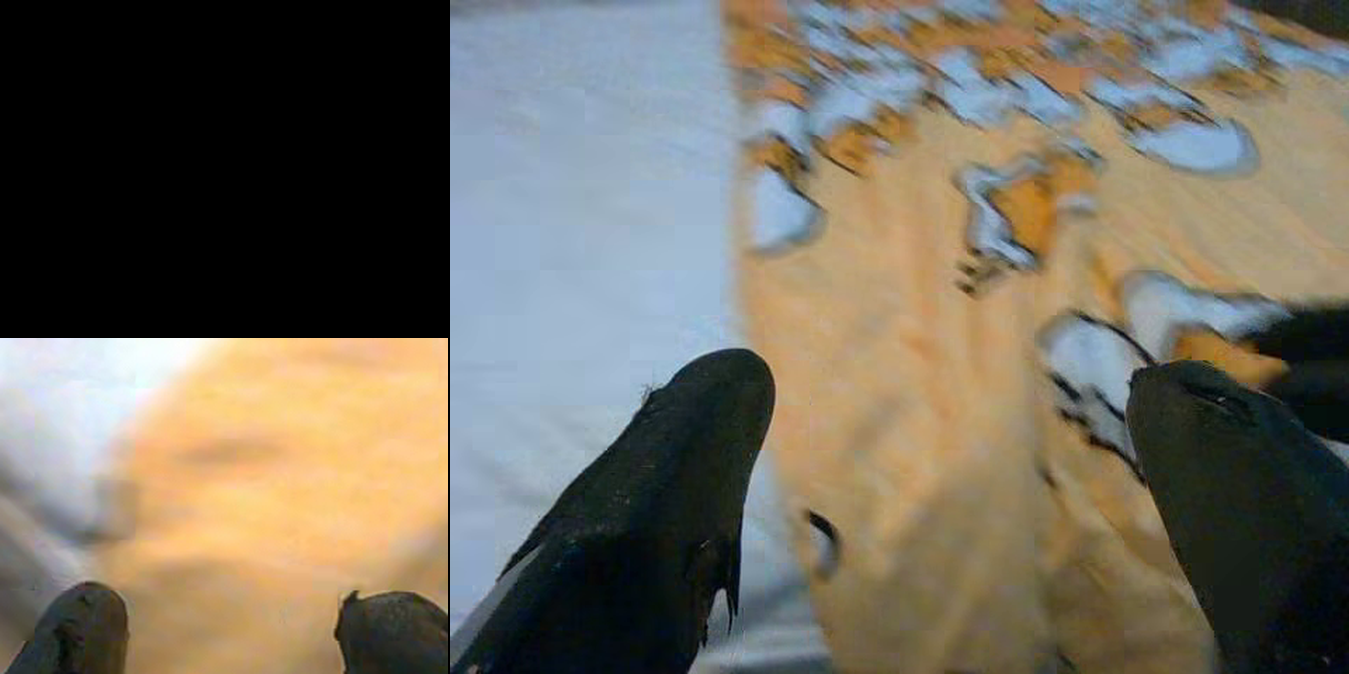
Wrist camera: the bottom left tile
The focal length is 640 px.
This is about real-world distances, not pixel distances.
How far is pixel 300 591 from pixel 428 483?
0.069 metres

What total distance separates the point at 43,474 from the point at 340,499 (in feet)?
0.550

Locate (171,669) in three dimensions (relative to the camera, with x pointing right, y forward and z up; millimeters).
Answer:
(-25, 285, -76)

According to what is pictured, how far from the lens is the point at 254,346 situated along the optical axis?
348 mm

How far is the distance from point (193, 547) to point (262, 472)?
4.6cm

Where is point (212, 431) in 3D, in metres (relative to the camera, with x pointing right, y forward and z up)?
(-0.007, 0.316, 0.036)

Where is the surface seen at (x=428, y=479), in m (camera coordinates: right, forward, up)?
(0.084, 0.268, 0.010)

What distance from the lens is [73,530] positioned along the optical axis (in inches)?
12.98

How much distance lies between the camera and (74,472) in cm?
33.7

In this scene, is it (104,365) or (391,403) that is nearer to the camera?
(391,403)

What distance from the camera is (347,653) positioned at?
9.8cm

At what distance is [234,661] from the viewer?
0.266 metres

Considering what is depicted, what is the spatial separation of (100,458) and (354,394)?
13.2 cm

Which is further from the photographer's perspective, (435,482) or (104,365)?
(104,365)

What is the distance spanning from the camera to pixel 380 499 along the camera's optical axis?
26.8 cm

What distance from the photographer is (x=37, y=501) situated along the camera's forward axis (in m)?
0.347

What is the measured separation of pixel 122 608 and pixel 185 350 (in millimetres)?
276

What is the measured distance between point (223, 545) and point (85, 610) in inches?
7.81

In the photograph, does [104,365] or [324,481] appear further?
[104,365]

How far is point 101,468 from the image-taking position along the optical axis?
330 millimetres

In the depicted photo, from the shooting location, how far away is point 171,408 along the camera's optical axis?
0.333m
